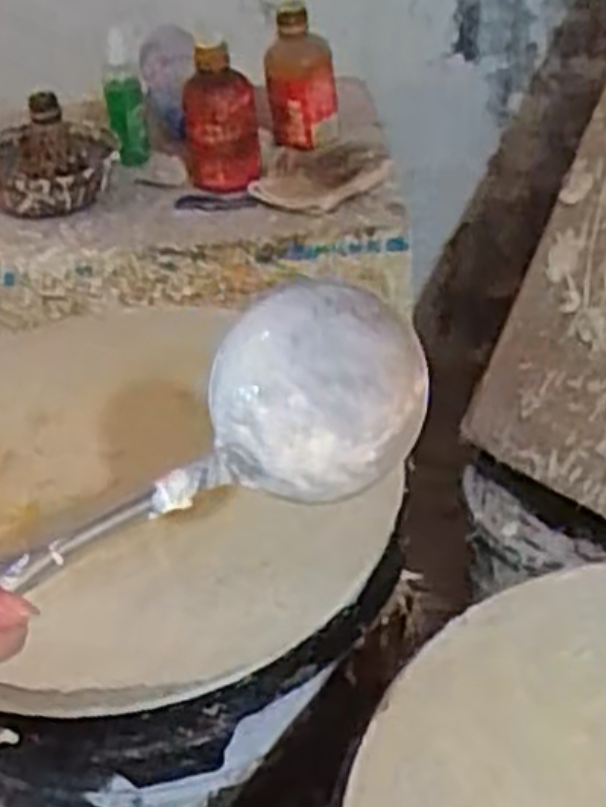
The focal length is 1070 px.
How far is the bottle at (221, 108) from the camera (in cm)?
98.8
